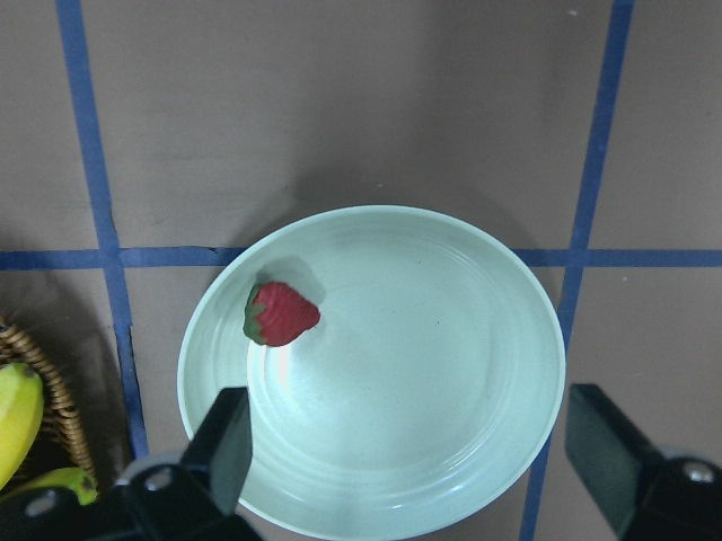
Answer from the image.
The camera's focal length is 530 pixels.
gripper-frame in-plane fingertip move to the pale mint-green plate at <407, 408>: 0.7 cm to the right and 6.7 cm down
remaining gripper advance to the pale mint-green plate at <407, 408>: 12.6 cm
